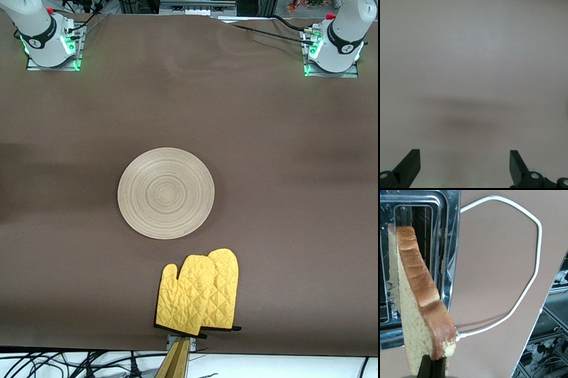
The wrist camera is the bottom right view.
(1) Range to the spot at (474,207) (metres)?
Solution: 0.418 m.
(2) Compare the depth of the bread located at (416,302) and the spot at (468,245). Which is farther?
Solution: The spot at (468,245).
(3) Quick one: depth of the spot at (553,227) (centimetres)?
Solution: 53.7 cm.
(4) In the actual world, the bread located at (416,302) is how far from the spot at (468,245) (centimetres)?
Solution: 32.8 cm.
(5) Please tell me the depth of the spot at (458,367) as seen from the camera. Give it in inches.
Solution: 27.2 in.
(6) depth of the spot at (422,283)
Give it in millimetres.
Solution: 156 mm.
